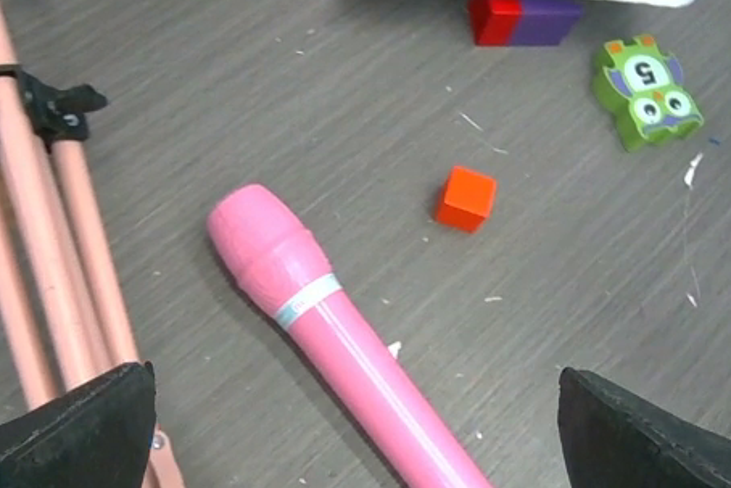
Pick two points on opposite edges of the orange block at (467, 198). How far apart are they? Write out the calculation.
True size ≈ 3.1 cm
Opposite edges: (458, 227), (476, 173)
Size in the image = √((476 − 458)² + (227 − 173)²) = 57 px
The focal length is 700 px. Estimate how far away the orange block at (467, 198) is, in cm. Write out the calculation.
Distance = focal length × true size ÷ size in the image = 700 × 3.1 ÷ 57 = 38.1 cm
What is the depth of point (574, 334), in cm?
39.3
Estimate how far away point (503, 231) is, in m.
0.406
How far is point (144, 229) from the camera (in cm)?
37.1
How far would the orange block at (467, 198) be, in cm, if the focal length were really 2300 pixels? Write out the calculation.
Distance = focal length × true size ÷ size in the image = 2300 × 3.1 ÷ 57 = 125.1 cm
